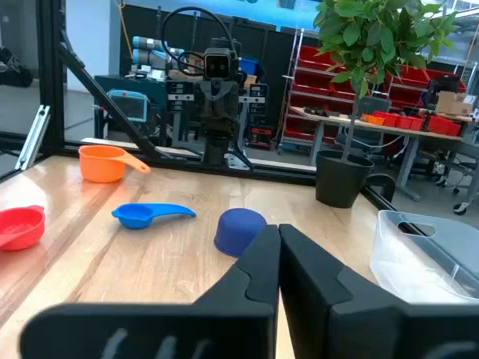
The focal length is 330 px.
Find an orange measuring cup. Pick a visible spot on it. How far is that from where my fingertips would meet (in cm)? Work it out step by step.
Where the fingertips would meet: at (276, 237), depth ≈ 10.9 cm
Orange measuring cup: at (104, 159), depth ≈ 57.1 cm
Forward = object depth - fingertip depth = 57.1 - 10.9 = 46.2 cm
Right of the fingertips ≈ -25.8 cm
Down from the fingertips ≈ -5.9 cm
Total distance = √(forward² + right² + down²) = √(46.2² + (-25.8)² + (-5.9)²) = 53.2 cm
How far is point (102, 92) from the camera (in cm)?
66.7
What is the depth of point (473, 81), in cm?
442.7
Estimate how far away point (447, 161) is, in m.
3.524
